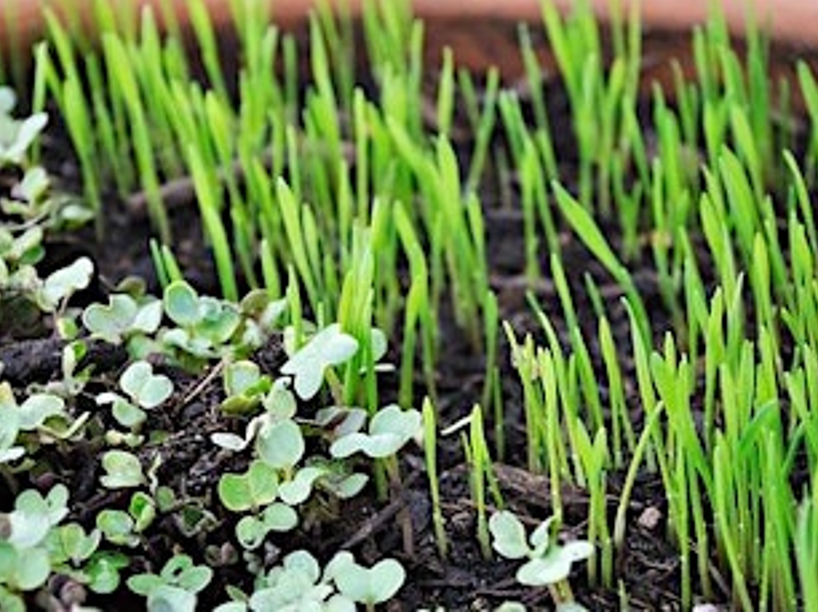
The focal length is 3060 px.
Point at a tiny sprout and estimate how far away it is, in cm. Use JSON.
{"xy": [538, 551], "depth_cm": 59.2}
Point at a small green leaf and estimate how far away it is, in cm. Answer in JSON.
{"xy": [319, 359], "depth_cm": 61.3}
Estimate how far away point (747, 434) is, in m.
0.593
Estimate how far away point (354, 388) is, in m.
0.638
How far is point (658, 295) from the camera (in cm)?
73.7
